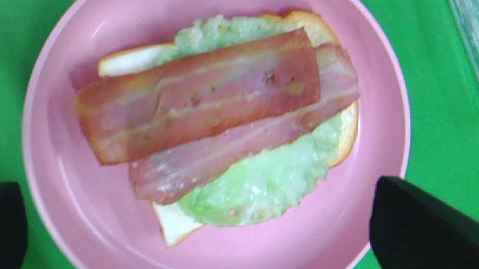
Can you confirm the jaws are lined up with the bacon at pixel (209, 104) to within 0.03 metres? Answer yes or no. Yes.
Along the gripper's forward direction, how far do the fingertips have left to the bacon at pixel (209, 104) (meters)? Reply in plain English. Approximately 0.110 metres.
